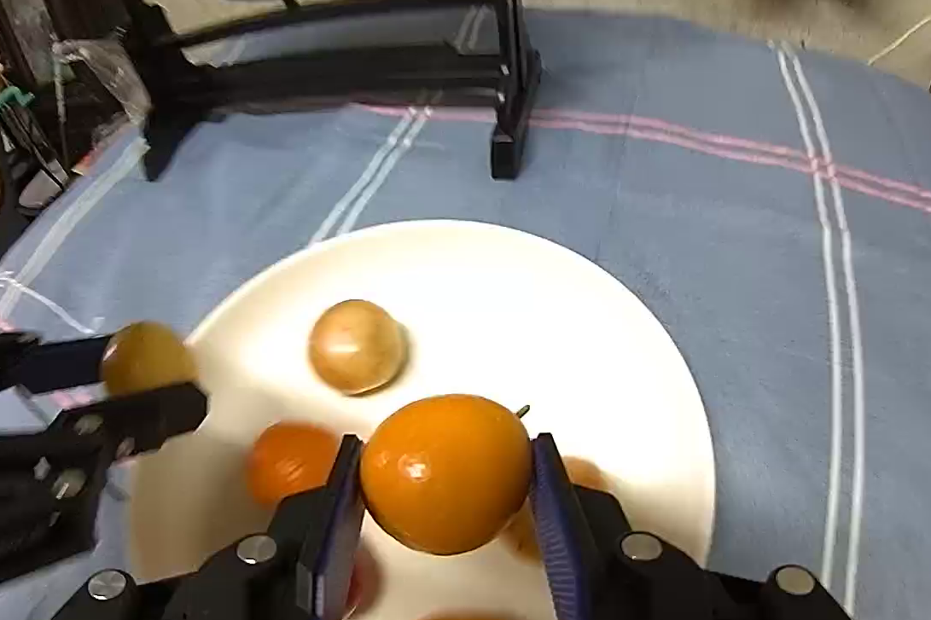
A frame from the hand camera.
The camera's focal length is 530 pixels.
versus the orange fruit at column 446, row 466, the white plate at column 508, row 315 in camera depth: farther
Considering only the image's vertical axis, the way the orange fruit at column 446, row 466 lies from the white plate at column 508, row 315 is down.
